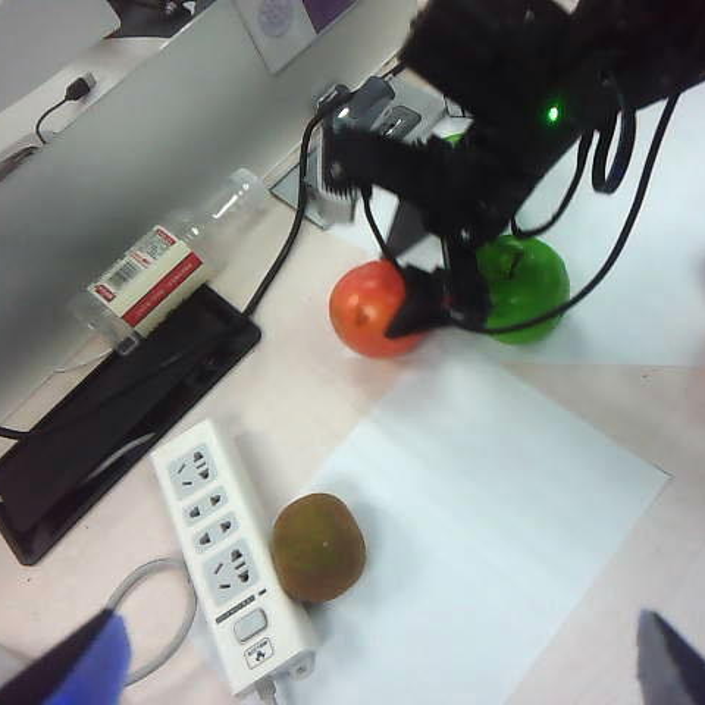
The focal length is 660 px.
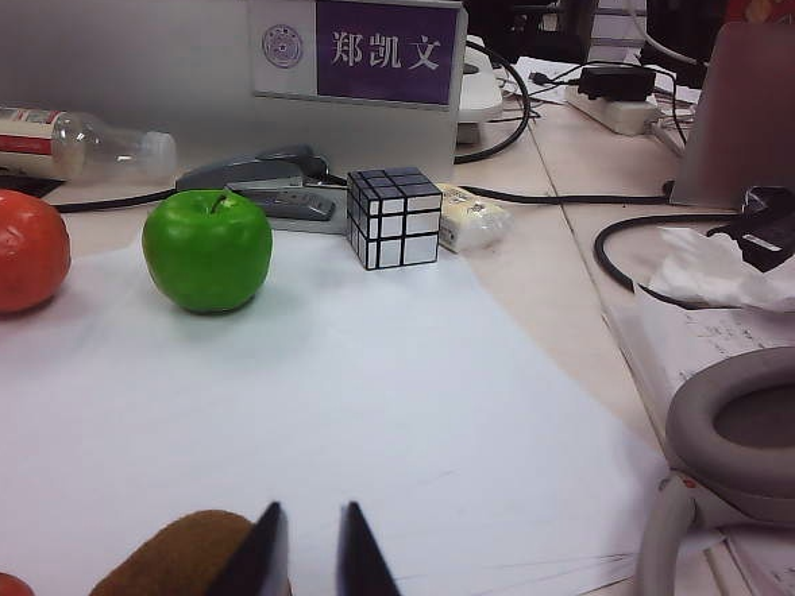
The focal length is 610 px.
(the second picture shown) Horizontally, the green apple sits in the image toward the left.
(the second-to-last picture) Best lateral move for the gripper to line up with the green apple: right.
